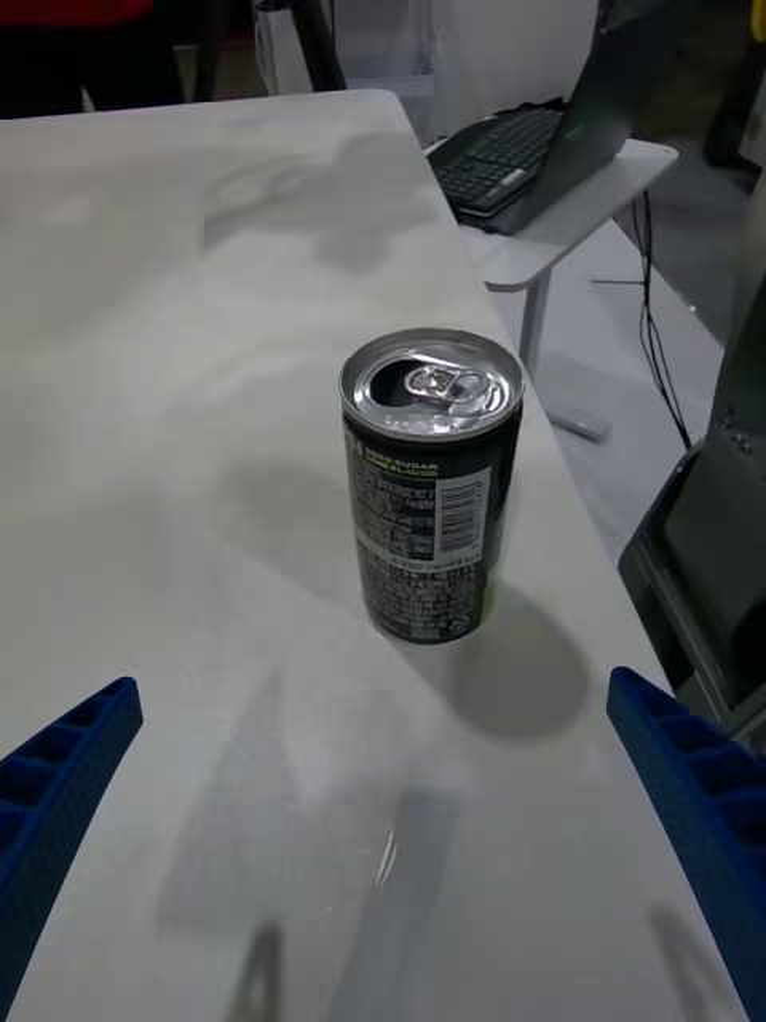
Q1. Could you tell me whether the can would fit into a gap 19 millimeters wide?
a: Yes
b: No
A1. b

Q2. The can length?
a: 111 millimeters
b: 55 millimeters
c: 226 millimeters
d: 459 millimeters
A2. a

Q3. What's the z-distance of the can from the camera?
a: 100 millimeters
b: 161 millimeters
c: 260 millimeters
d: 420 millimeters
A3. b

